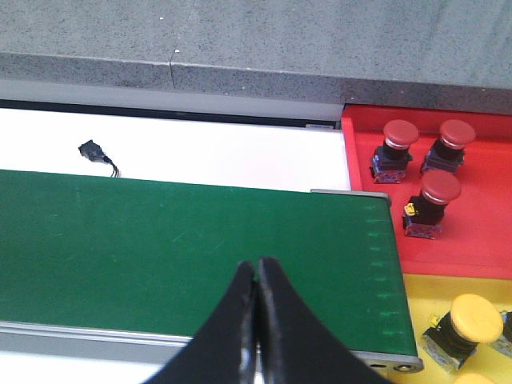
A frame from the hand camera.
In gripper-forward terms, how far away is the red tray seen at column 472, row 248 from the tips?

11.1 in

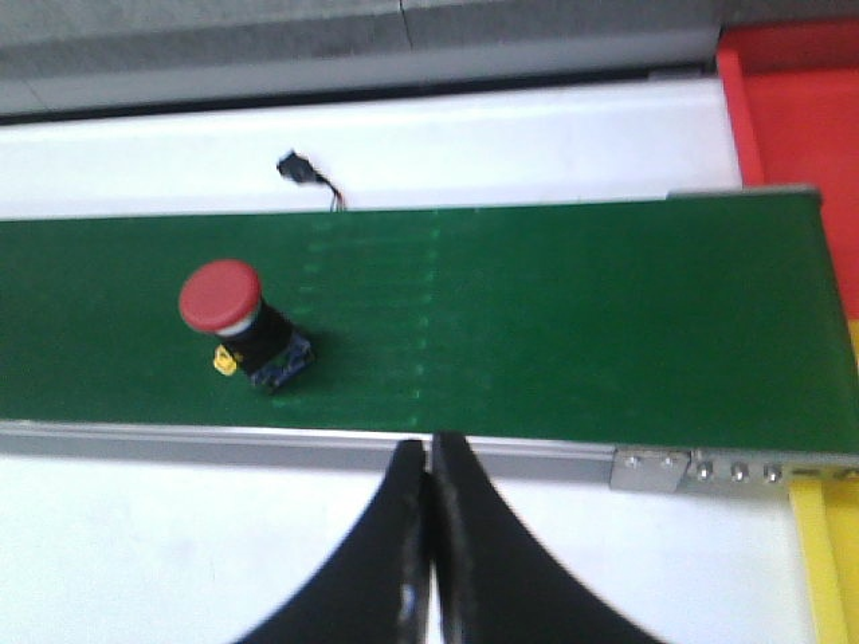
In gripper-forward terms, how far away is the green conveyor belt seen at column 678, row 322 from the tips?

8.3 in

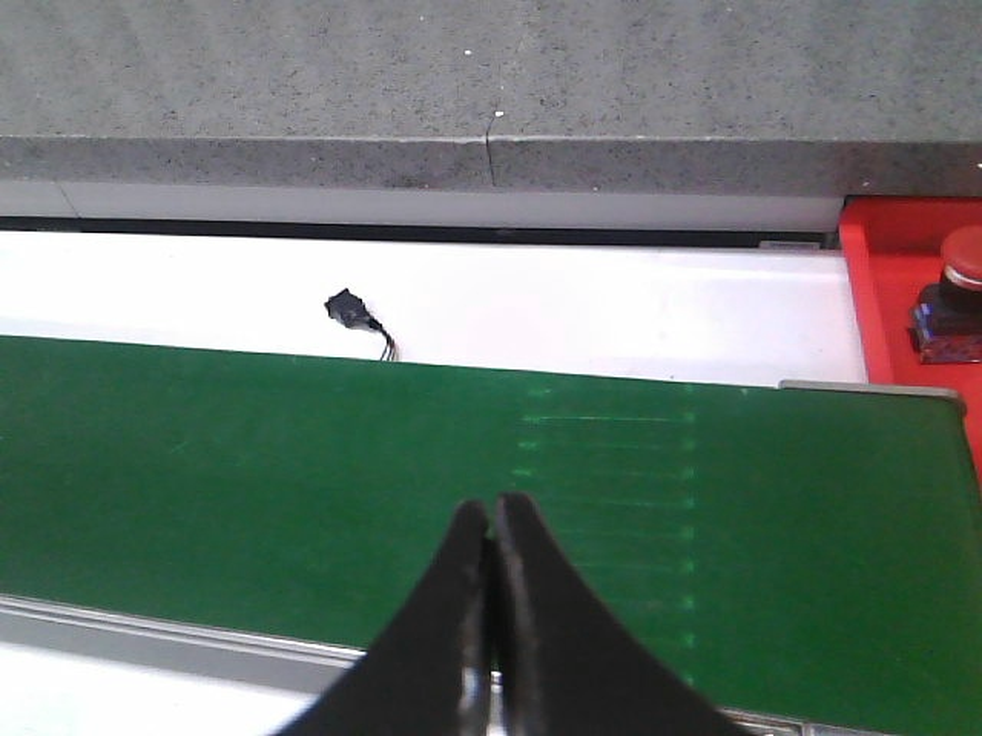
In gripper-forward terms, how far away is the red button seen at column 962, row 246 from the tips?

11.3 in

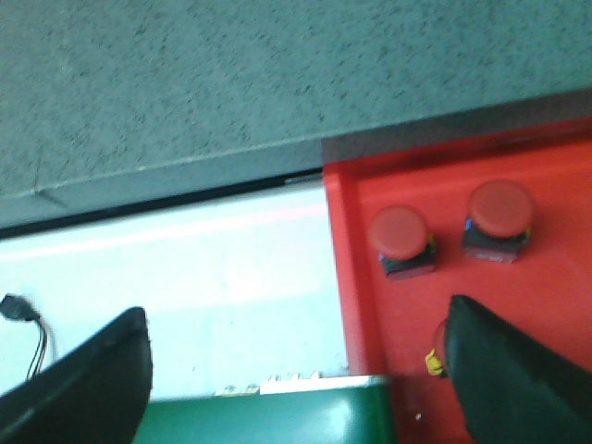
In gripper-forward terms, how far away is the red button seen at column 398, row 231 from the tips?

6.7 in

